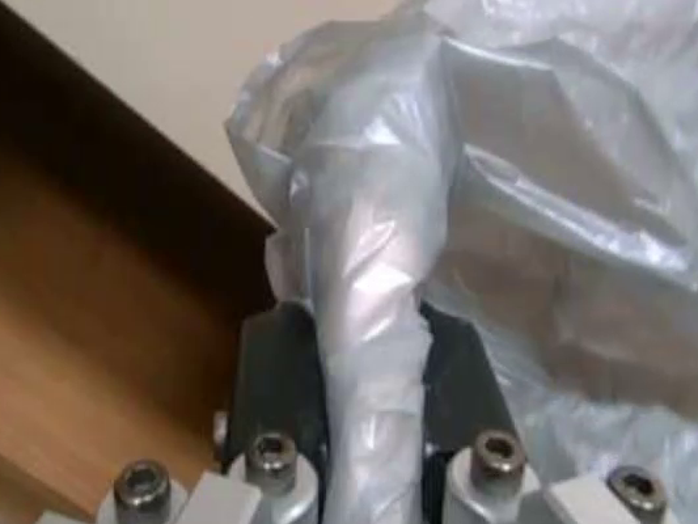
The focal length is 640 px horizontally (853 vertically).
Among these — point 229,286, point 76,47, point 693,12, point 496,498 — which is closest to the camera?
point 496,498

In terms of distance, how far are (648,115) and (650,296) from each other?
0.117ft

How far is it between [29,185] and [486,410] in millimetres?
479

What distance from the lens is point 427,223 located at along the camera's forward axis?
5.21 inches

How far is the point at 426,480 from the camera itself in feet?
0.346

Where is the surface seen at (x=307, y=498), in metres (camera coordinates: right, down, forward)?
(-0.007, 0.027, 0.097)

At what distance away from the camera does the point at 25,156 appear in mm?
506

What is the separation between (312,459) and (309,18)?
0.543 feet

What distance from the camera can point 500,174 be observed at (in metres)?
0.164

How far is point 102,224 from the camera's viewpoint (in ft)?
1.708

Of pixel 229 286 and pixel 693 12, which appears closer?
pixel 693 12

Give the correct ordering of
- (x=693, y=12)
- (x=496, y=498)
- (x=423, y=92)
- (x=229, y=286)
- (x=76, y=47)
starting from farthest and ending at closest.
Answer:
(x=229, y=286) → (x=76, y=47) → (x=693, y=12) → (x=423, y=92) → (x=496, y=498)

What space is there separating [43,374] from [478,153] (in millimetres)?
357

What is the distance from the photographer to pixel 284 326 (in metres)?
0.128

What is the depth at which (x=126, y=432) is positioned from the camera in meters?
0.430

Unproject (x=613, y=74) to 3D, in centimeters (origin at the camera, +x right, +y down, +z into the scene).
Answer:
(6.4, -3.4, 16.1)

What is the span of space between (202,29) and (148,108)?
37 millimetres

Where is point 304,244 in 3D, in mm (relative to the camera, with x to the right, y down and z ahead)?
(-10, -3, 135)

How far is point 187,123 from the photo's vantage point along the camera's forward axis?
262 millimetres

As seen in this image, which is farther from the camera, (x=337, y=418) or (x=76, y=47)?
(x=76, y=47)

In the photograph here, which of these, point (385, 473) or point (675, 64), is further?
point (675, 64)

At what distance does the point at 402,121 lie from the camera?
0.137 m

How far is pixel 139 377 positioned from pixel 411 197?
0.378 metres
